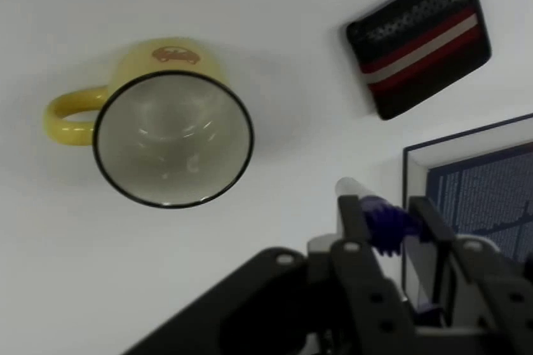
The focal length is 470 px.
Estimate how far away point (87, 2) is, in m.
0.308
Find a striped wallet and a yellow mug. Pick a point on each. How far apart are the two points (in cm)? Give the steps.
Striped wallet: pixel (418, 41), depth ≈ 36.3 cm
Yellow mug: pixel (169, 133), depth ≈ 33.8 cm
Gap in the image plane ≈ 20.0 cm
Depth gap = 36.3 − 33.8 = 2.5 cm
Distance = √(gap in the image plane² + depth gap²) = √(20.0² + 2.5²) = 20.2 cm
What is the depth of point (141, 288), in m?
0.456
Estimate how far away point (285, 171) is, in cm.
42.6
